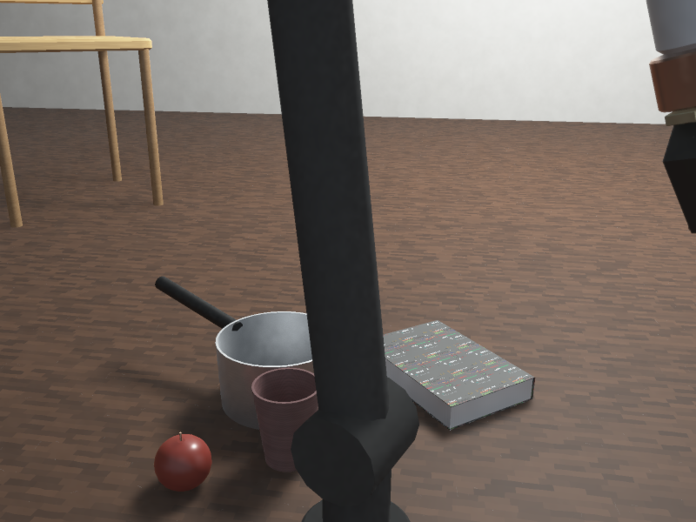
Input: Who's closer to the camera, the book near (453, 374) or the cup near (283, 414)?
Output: cup
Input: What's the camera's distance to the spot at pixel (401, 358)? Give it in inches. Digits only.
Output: 38.3
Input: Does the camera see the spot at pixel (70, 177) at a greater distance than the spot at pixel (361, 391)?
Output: yes
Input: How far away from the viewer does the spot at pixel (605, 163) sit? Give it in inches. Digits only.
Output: 99.6
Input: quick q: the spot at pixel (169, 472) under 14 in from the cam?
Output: no
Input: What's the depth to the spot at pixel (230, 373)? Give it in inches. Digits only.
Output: 33.6
